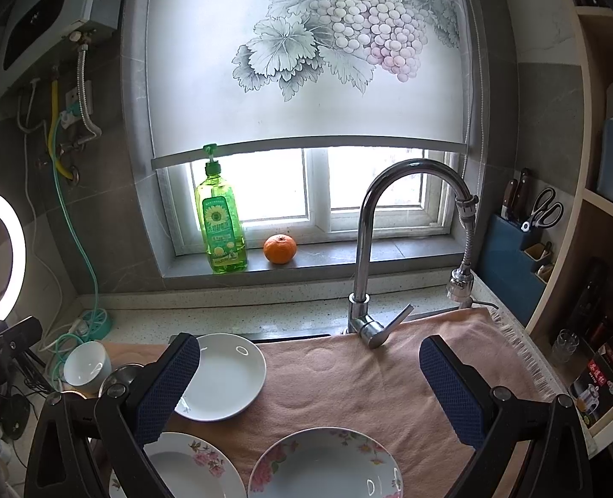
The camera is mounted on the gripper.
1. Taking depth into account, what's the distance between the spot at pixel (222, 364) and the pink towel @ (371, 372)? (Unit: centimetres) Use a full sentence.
Going straight from the spot at pixel (222, 364) to the pink towel @ (371, 372) covers 25.2cm.
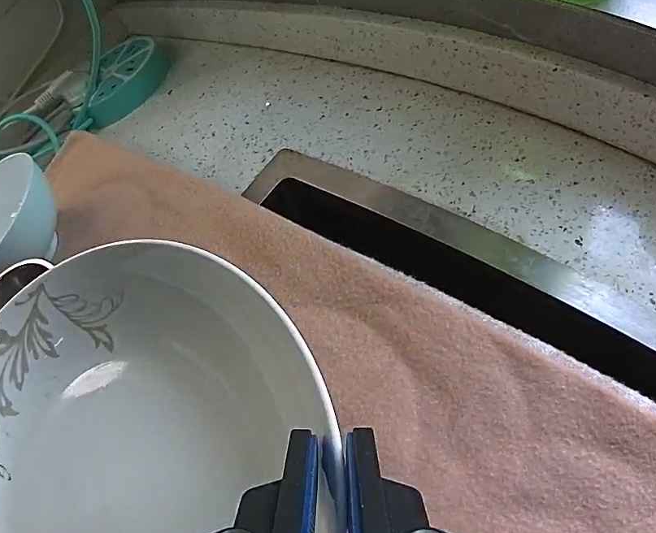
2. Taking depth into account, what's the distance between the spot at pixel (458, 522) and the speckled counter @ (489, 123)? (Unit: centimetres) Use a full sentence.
Going straight from the spot at pixel (458, 522) to the speckled counter @ (489, 123) covers 24.3cm.
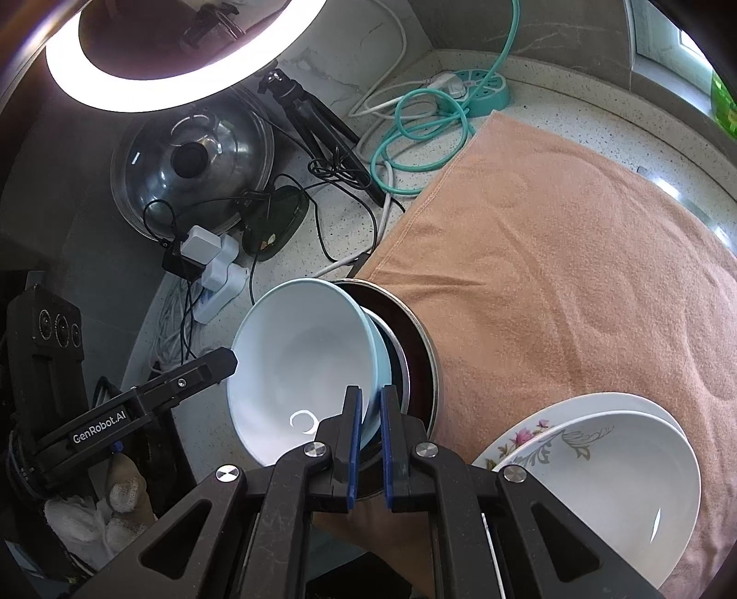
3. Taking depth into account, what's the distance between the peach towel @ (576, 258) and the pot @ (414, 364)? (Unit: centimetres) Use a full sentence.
Going straight from the peach towel @ (576, 258) to the pot @ (414, 364) covers 15.8cm.
